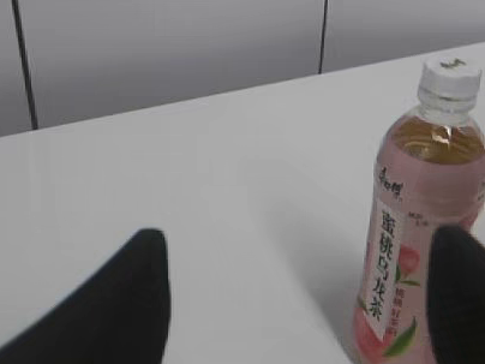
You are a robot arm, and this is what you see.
Would the bottle near [431, 169] need to be nudged right or left to be horizontally centred in the image?
A) left
B) right
-> A) left
Is the white cap near [449, 84] too broad to fit between fingers with a 1.7 centimeters opening?
A) No
B) Yes
-> B) Yes
Vertical direction only, in the image: which way is the white cap near [449, 84] from the bottle near [431, 169], up or down?
A) up
B) down
-> A) up
With the gripper camera fixed, should the white cap near [449, 84] be shifted right or left to centre it horizontally?
A) left
B) right
-> A) left
